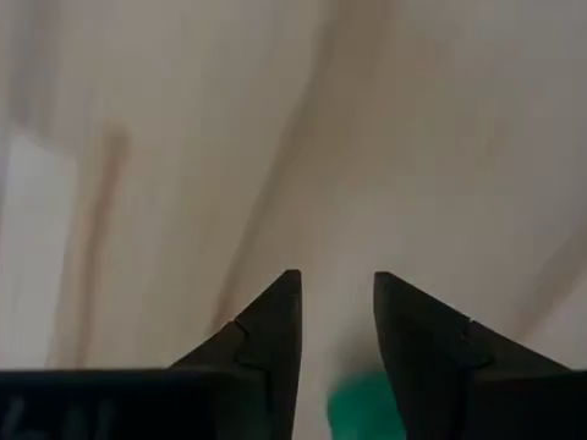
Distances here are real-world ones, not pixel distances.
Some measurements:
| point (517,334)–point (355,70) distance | 14.0 cm |
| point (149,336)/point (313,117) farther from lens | Point (149,336) |
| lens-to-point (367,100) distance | 16.2 cm |
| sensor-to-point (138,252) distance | 21.5 cm |
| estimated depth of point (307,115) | 16.9 cm |
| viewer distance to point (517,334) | 18.0 cm |
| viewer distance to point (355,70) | 15.9 cm |
